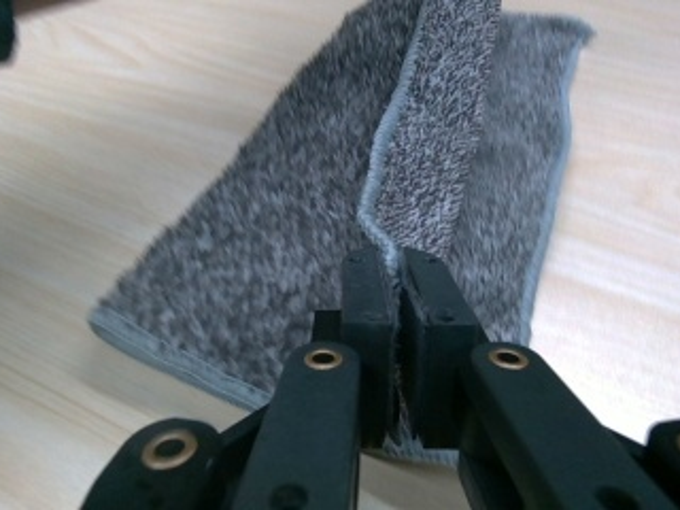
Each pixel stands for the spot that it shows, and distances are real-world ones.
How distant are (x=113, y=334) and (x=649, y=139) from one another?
9.36 inches

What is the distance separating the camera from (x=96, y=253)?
16.9 centimetres

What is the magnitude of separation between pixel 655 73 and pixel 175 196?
0.257m

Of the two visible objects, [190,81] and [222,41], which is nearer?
[190,81]

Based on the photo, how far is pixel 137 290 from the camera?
0.495 ft

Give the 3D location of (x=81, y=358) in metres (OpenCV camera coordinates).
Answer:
(-0.080, 0.032, 0.144)

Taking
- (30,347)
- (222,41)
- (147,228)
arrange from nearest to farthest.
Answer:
1. (30,347)
2. (147,228)
3. (222,41)

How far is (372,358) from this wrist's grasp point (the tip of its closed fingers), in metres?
0.037

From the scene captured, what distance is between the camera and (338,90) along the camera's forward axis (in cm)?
21.5

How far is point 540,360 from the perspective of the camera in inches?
2.76

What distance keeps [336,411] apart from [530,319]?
4.29 inches

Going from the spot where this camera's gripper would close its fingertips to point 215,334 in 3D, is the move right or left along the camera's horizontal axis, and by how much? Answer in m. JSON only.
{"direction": "left", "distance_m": 0.045}

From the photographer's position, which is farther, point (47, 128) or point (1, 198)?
point (47, 128)

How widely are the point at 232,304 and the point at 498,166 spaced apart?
127 mm

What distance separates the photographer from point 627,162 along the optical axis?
20.2 cm

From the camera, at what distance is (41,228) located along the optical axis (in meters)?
0.176

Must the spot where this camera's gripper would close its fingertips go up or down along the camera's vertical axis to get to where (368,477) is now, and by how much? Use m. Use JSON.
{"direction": "down", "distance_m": 0.053}

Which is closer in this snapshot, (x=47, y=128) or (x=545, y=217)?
(x=545, y=217)

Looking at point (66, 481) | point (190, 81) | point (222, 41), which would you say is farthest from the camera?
point (222, 41)

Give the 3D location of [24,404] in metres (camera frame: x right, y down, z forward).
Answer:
(-0.092, 0.044, 0.135)

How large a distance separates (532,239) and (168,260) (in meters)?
0.133

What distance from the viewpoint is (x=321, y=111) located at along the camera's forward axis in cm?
20.7

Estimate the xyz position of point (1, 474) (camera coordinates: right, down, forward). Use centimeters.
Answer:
(-9.0, 5.9, 12.4)

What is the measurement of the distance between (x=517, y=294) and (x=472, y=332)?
8.7cm

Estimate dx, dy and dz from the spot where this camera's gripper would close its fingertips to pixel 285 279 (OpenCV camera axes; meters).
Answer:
(-0.028, 0.001, 0.035)

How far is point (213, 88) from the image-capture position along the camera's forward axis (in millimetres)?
233

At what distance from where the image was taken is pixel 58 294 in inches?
6.24
